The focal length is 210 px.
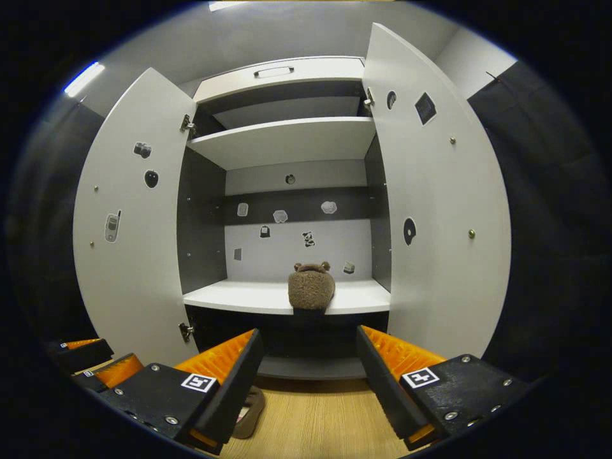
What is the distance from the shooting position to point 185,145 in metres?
0.428

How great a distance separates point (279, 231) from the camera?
2.223ft

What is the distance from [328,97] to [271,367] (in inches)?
32.40

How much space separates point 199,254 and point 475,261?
1.932 feet

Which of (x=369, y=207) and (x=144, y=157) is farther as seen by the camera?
(x=369, y=207)

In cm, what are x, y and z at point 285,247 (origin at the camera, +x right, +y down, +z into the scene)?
(-6.9, 6.9, 67.6)

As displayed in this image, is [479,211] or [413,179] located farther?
[413,179]

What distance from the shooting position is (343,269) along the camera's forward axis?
0.660 metres

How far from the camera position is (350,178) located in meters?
0.662

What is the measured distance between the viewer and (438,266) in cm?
19.2

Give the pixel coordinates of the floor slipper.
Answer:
(250, 404)

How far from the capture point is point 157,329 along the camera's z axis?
28.5 cm

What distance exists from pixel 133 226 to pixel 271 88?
502 mm

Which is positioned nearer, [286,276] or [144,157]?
[144,157]

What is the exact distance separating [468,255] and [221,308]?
0.445 meters

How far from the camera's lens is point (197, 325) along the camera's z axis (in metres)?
0.426

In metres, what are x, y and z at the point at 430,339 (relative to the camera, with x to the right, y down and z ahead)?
(0.153, 0.151, 0.180)

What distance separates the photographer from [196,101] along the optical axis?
409 mm
